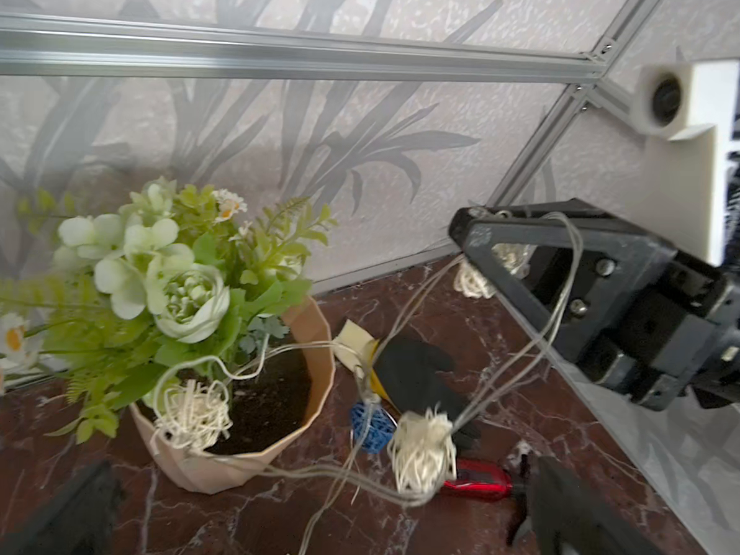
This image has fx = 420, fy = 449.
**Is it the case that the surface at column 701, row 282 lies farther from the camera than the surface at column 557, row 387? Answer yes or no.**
No

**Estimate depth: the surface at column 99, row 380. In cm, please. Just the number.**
25.1

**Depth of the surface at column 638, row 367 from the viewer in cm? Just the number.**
20.9

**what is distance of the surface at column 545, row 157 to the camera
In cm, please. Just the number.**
80.7

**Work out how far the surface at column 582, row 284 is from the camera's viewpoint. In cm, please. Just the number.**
21.0

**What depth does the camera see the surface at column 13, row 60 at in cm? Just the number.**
23.4

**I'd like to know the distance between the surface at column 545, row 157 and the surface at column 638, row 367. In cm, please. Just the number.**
67.8

